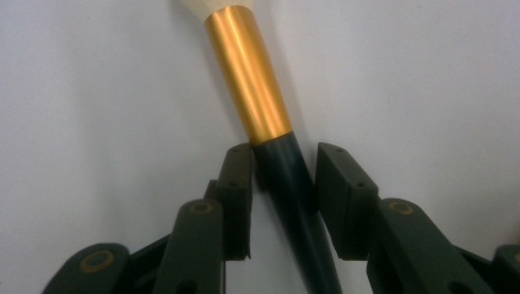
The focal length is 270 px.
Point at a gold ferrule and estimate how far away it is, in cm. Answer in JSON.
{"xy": [237, 42], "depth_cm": 8.2}
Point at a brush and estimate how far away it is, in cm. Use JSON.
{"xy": [226, 16], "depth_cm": 8.2}
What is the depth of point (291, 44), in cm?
10.8
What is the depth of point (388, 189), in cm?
11.2
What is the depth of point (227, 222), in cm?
6.9
